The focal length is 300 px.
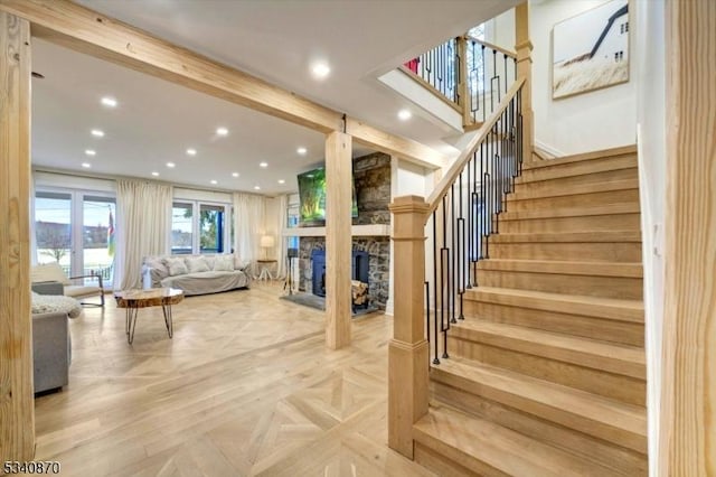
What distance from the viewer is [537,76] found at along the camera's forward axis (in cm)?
420

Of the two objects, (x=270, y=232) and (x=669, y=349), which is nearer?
(x=669, y=349)

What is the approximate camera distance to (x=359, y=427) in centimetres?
190

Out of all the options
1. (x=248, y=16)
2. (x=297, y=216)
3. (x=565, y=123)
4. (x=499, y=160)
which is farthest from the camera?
(x=297, y=216)

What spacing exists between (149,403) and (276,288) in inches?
200

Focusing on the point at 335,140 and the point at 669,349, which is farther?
the point at 335,140

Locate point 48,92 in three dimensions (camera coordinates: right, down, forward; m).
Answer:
(-2.95, -1.39, 2.89)

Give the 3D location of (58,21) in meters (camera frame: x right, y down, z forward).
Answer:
(-1.69, -1.22, 1.71)

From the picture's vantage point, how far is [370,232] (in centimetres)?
473

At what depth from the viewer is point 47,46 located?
2.22 m

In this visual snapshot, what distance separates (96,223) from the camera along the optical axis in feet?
21.5

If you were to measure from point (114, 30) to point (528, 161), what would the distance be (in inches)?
144

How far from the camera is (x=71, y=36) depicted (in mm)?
1750

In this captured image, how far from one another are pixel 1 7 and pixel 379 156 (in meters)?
4.02

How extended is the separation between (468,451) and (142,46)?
3.00 m

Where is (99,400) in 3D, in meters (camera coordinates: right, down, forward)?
(-1.88, 1.17, 2.20)

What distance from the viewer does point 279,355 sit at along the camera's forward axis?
303 cm

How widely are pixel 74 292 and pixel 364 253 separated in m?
4.42

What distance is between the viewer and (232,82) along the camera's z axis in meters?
2.43

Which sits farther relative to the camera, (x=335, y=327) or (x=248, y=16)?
(x=335, y=327)

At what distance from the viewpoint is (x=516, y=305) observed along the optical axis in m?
1.88

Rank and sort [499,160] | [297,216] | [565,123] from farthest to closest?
1. [297,216]
2. [565,123]
3. [499,160]

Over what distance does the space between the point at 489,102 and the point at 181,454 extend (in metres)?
5.34
